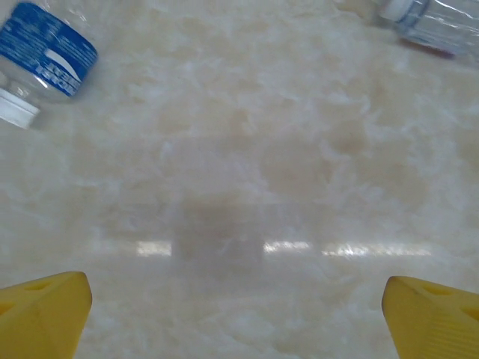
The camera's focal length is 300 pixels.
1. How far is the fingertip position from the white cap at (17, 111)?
Around 24.1 centimeters, I'd say.
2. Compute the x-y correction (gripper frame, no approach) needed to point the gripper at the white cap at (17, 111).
Go 17.6 centimeters left and 2.0 centimeters up.
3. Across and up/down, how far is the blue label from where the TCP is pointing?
Translate 15.1 centimeters left and 7.1 centimeters up.
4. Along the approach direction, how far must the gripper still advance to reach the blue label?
About 17.4 centimeters.
